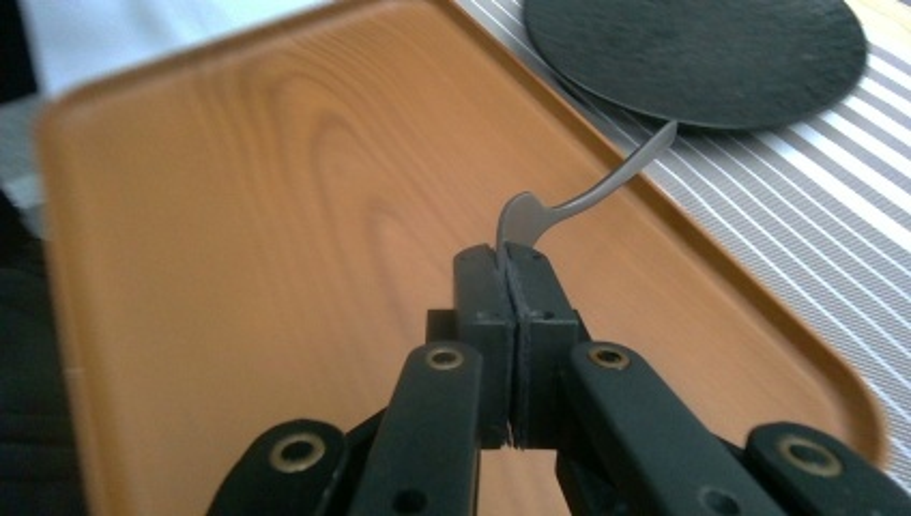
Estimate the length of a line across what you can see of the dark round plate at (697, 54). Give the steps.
Actual size ~ 18.2 cm
Opposite edges: (551, 64), (864, 64)
Apparent size = 864 - 551 = 313 px
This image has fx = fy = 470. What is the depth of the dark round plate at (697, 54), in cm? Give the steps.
Depth = focal length * actual size / apparent size = 470 * 18.2 / 313 = 27.3 cm
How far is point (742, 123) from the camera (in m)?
0.243
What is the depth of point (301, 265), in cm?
22.0
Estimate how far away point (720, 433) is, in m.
0.179
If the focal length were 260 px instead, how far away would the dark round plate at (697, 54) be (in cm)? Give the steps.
Depth = focal length * actual size / apparent size = 260 * 18.2 / 313 = 15.1 cm
